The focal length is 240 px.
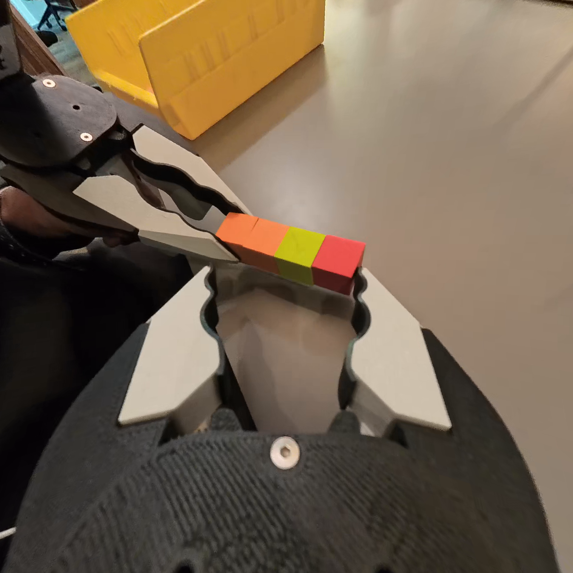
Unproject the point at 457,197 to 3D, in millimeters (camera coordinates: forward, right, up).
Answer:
(201, 143, 75)

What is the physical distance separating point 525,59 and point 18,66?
1.478ft

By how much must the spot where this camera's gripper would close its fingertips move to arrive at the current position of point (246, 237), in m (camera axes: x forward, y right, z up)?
(0.012, -0.028, 0.019)

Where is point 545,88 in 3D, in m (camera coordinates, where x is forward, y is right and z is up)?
(0.237, 0.256, 0.195)

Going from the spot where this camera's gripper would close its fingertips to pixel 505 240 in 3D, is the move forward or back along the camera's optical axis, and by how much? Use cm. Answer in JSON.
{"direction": "forward", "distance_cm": 2.4}

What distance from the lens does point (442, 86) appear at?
269 millimetres

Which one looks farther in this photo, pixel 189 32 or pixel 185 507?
pixel 189 32

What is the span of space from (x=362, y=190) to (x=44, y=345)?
266 millimetres

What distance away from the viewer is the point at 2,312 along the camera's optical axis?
144 millimetres

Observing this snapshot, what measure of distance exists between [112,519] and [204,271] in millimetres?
94

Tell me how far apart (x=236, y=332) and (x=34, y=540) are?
14.3cm

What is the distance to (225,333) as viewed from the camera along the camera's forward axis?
0.611ft

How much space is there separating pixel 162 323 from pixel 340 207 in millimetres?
184

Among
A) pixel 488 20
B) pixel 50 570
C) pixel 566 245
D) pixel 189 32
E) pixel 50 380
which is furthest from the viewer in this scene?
pixel 488 20

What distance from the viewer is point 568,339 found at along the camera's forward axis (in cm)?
14.2

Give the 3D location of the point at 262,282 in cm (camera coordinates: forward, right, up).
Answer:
(20.1, -2.0, 0.4)

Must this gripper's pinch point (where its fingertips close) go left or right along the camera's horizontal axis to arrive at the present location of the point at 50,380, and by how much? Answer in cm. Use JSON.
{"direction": "left", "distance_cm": 14.0}

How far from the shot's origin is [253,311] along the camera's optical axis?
0.190 metres

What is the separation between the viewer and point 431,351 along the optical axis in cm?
7.8

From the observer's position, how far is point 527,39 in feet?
0.911

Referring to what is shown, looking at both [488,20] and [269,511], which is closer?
[269,511]

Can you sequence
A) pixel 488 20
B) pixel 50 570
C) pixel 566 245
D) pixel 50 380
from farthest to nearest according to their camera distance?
pixel 488 20 > pixel 566 245 > pixel 50 380 > pixel 50 570

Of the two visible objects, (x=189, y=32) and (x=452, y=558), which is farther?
(x=189, y=32)

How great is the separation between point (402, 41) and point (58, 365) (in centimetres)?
52.0

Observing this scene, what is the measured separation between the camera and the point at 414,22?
34.7 cm

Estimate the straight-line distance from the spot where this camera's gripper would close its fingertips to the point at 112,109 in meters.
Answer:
0.153

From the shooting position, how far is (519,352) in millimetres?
144
